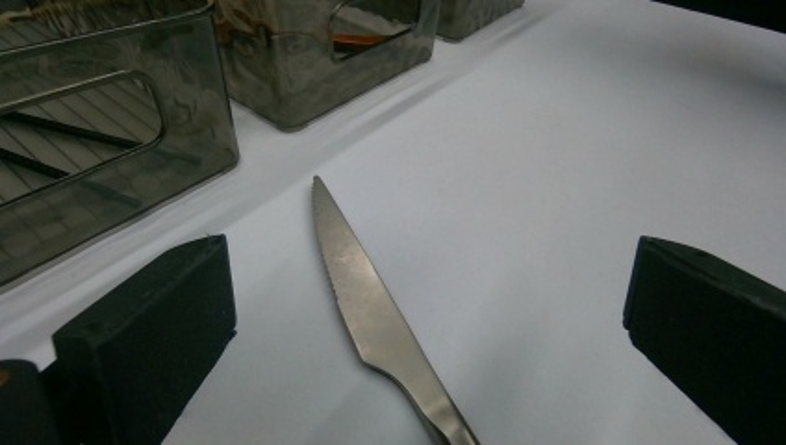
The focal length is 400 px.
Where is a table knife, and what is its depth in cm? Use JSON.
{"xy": [366, 306], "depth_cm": 15.6}
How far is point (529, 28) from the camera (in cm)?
37.3
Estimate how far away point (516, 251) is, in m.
0.187
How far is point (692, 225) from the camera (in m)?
0.210
